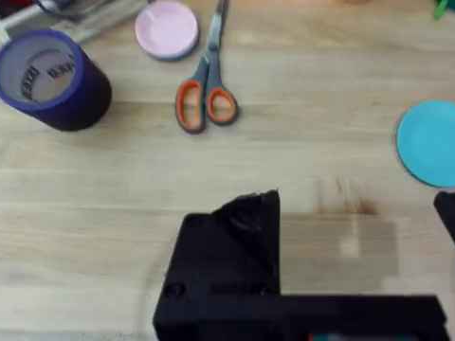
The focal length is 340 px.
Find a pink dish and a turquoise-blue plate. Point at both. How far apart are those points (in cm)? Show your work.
Pink dish: at (165, 24), depth ≈ 45.8 cm
Turquoise-blue plate: at (441, 136), depth ≈ 44.1 cm
Gap in the image plane ≈ 38.9 cm
Depth gap = 45.8 - 44.1 = 1.7 cm
Straight-line distance = sqrt(gap in the image plane^2 + depth gap^2) = sqrt(38.9^2 + 1.7^2) = 38.9 cm
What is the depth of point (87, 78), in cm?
38.3
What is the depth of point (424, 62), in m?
0.467
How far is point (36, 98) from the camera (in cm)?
42.4
